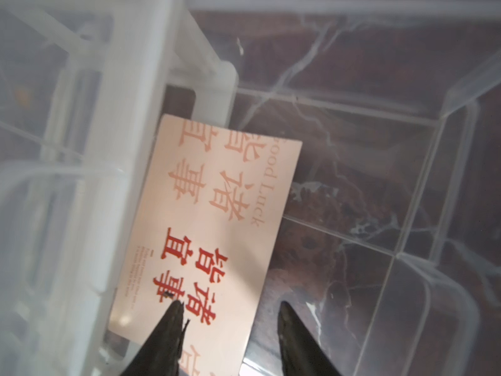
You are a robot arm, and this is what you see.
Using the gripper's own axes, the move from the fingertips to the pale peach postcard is 0.5 cm left, 3.8 cm up and 5.6 cm forward.
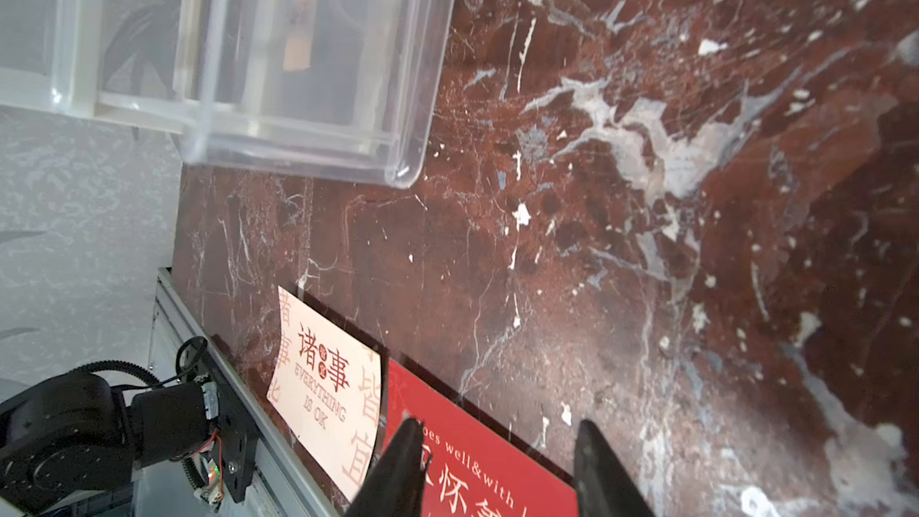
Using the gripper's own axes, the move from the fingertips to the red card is 0.1 cm right, 11.1 cm down and 4.6 cm forward.
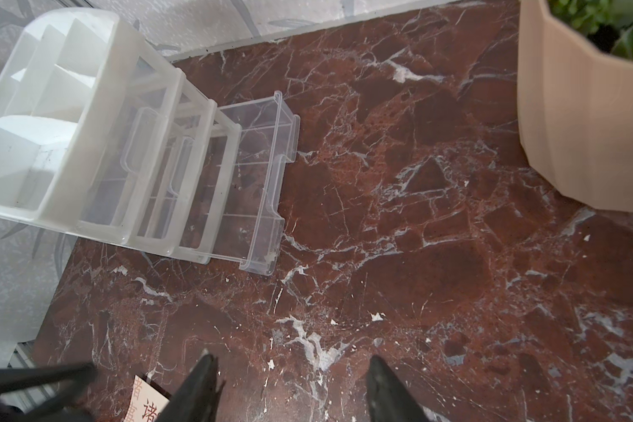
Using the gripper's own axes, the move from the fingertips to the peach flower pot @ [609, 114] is 16.4 cm right, 6.1 cm up and 8.9 cm forward.
